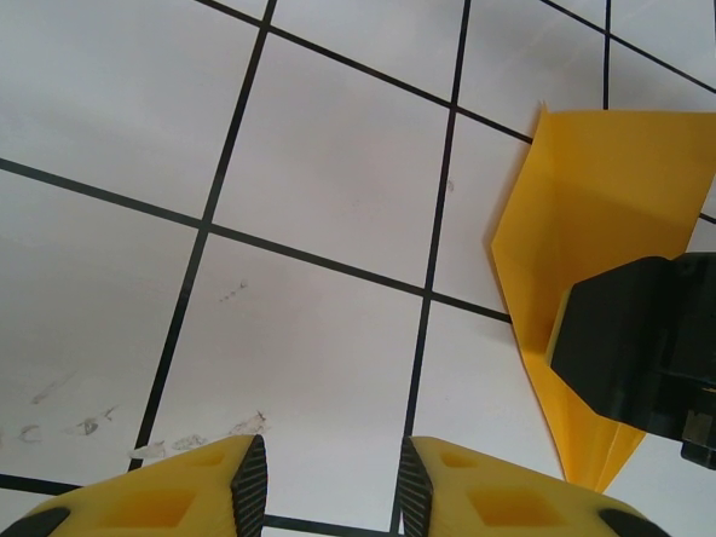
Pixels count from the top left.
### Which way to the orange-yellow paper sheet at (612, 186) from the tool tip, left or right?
right

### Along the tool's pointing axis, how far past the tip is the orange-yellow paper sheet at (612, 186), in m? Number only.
0.180

